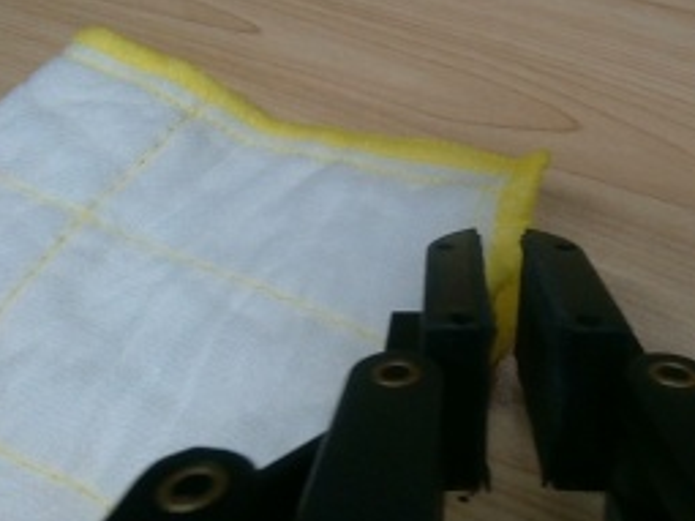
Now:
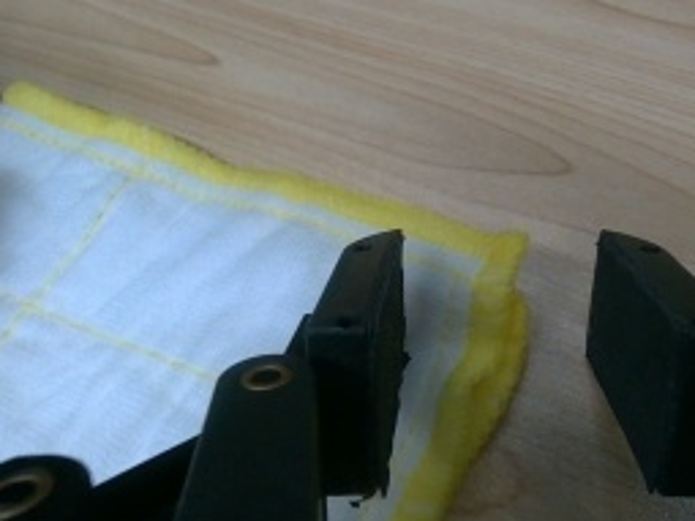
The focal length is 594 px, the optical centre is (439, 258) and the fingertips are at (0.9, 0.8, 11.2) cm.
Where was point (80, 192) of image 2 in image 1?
[140, 120]
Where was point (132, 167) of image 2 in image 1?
[188, 107]
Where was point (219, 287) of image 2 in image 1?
[270, 216]
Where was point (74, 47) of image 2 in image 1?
[125, 15]
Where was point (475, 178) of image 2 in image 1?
[494, 133]
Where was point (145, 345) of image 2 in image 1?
[203, 260]
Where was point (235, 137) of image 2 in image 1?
[277, 96]
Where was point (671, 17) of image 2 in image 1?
[669, 2]
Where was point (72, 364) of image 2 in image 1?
[132, 272]
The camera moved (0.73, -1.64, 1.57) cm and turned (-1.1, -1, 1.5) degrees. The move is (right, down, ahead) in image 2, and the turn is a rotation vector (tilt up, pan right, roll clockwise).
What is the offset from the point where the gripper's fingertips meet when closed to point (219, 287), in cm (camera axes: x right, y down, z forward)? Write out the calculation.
Match in image 1: (270, 216)
Lens distortion: small
Corrected for the turn = (270, 216) rotated by (1.1, 1, -1.5) degrees = (280, 209)
Parallax in y = 209 - 287 = -78 px
Pixels from centre = 209 - 258 = -49 px
Depth = (focal length * move down - pixels from centre * move ahead) / parallax = (594 * (-1.64) - (-49) * 1.57) / (-78) = (-974.16 - (-76.93)) / (-78) = -897.23 / (-78) = 11.5 cm
Right of the camera = (x - centre x) * depth / focal length = (219 - 439) * 11.5 / 594 = -4.3 cm
Down from the camera = (y - centre y) * depth / focal length = (287 - 258) * 11.5 / 594 = 0.6 cm
From the fingertips = (right, down, depth) - fingertips = (-4.3, 0.6, 11.5) - (0.9, 0.8, 11.2) = (-5.2, -0.2, 0.3) cm
Between the fingers? no
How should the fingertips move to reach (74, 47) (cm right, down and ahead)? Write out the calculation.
Match in image 1: (125, 15)
Lens distortion: small
Corrected for the turn = (125, 15) rotated by (1.1, 1, -1.5) degrees = (129, 12)
Parallax in x = 129 - 74 = 55 px
Pixels from centre = 129 - 439 = -310 px
Depth = (focal length * move right - pixels from centre * move ahead) / parallax = (594 * 0.73 - (-310) * 1.57) / 55 = (433.62 - (-486.7)) / 55 = 920.32 / 55 = 16.7 cm
Right of the camera ~ -10.4 cm
Down from the camera ~ -6.0 cm
From the fingertips = (right, down, depth) - fingertips = (-10.4, -6.0, 16.7) - (0.9, 0.8, 11.2) = (-11.3, -6.8, 5.5) cm
Between the fingers? no
